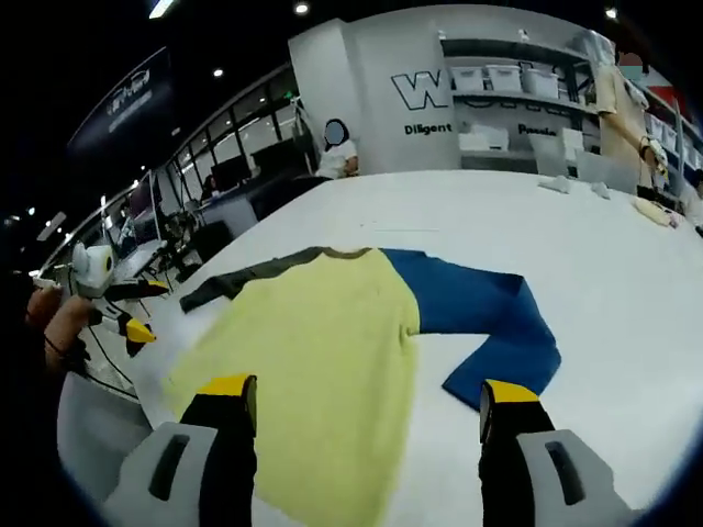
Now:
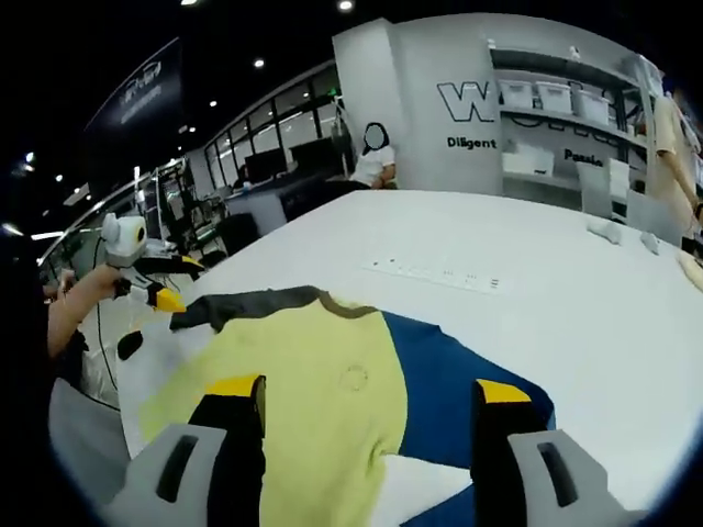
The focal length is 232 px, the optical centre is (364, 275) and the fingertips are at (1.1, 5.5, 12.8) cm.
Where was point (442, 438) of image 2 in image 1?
[450, 315]
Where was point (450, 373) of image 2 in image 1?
[442, 277]
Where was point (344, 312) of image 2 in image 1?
[348, 255]
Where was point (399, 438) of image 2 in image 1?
[417, 322]
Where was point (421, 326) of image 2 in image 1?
[410, 253]
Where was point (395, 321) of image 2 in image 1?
[390, 252]
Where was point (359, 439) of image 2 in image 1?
[387, 329]
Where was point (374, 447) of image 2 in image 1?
[399, 332]
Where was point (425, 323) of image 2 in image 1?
[413, 251]
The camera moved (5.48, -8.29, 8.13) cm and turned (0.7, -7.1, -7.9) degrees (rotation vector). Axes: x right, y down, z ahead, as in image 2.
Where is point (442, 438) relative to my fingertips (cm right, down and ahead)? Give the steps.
Match in image 1: (450, 315)
Lens distortion: too large to triangulate
Estimated depth: about 16.7 cm
Right of the camera: about 7.2 cm
Down from the camera: about 15.1 cm
Offset = (right, down, depth) - fingertips = (7.2, 15.1, 16.7) - (1.1, 5.5, 12.8) = (6.1, 9.6, 3.9) cm
Between the fingers? no
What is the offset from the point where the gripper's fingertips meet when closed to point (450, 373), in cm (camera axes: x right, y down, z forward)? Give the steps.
Match in image 1: (442, 277)
Lens distortion: too large to triangulate
Estimated depth: about 22.6 cm
Right of the camera: about 9.5 cm
Down from the camera: about 10.8 cm
Offset = (right, down, depth) - fingertips = (9.5, 10.8, 22.6) - (1.1, 5.5, 12.8) = (8.4, 5.3, 9.8) cm
Between the fingers? no
